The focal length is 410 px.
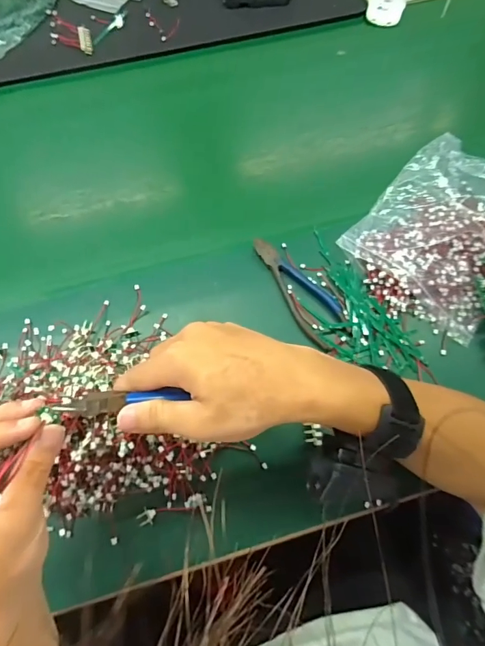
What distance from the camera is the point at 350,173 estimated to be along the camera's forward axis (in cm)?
57.4

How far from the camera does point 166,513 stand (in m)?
0.378

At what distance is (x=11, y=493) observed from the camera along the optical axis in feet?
0.780

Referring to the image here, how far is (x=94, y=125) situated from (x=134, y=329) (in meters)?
0.385

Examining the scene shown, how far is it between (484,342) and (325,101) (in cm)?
39.8

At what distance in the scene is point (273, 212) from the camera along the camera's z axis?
648 mm

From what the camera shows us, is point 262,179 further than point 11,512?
Yes

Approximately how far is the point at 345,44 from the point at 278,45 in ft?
0.359

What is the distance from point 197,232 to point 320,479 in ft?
1.655

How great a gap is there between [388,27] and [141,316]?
62.1cm

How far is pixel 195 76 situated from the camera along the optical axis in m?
0.595

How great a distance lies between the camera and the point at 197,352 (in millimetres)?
255

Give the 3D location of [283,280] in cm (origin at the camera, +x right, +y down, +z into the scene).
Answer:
(4.5, -4.8, 45.6)

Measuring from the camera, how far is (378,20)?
2.151 ft

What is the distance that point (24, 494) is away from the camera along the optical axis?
9.49 inches

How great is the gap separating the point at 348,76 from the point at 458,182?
23.9 centimetres

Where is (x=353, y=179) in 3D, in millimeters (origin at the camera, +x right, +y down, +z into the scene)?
(156, -204, 572)

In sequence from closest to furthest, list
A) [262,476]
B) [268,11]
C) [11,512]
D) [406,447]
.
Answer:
[11,512] → [406,447] → [262,476] → [268,11]

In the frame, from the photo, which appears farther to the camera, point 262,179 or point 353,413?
point 262,179

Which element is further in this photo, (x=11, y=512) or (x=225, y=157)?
(x=225, y=157)

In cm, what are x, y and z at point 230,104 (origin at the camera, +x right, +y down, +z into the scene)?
(-1.8, -33.0, 60.7)

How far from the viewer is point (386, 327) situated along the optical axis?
43.5cm

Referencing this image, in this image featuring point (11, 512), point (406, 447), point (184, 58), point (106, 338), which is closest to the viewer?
point (11, 512)
